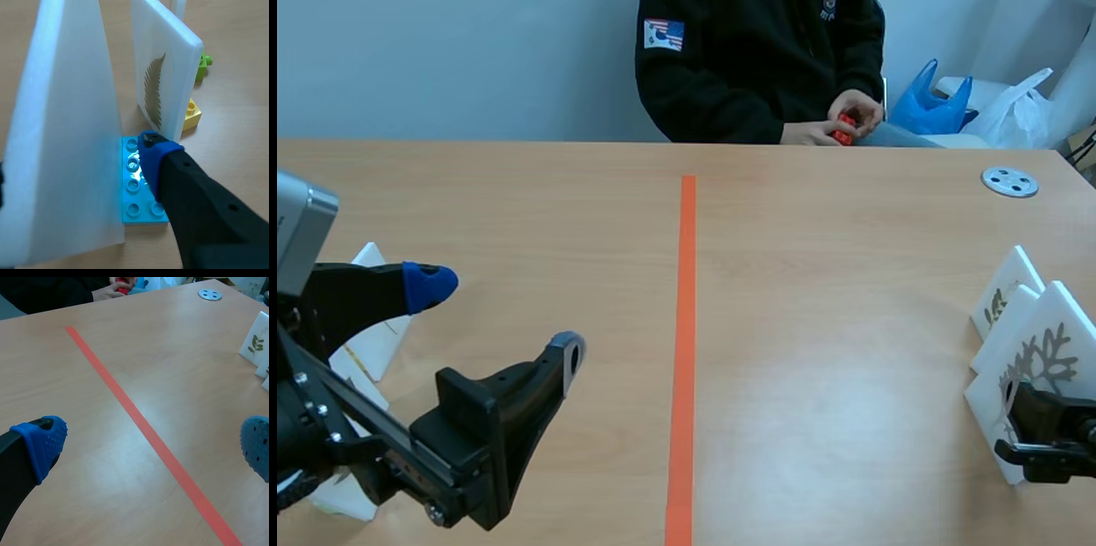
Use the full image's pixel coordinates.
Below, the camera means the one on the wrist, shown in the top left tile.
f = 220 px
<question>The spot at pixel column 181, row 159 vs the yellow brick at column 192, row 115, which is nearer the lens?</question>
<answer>Closer: the spot at pixel column 181, row 159</answer>
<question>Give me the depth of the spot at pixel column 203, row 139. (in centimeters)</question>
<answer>About 19.8 cm from the camera.</answer>
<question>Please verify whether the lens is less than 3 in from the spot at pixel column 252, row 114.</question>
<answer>Nope</answer>
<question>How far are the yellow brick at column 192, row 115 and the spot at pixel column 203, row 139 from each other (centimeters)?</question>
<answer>About 2.5 cm.</answer>
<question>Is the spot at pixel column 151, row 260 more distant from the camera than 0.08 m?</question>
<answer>Yep</answer>
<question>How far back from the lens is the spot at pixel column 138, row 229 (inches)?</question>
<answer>About 6.9 in from the camera.</answer>
